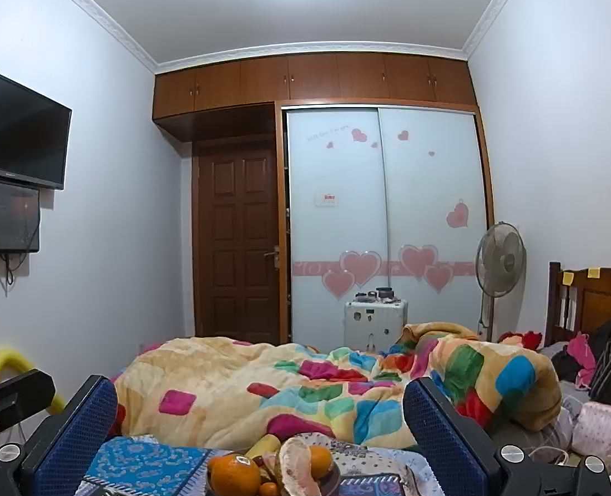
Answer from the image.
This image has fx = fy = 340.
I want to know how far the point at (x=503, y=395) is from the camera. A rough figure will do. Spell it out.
Sixty-two centimetres
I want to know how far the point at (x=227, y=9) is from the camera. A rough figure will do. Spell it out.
One hundred eighty-six centimetres
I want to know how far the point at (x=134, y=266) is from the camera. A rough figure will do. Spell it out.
Two hundred eighteen centimetres
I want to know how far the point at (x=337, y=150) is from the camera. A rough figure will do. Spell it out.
Two hundred forty centimetres
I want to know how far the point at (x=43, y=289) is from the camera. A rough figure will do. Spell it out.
One hundred twenty-seven centimetres
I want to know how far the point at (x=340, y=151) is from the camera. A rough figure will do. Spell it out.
Two hundred forty centimetres
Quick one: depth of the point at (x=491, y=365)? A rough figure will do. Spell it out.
Seventy centimetres
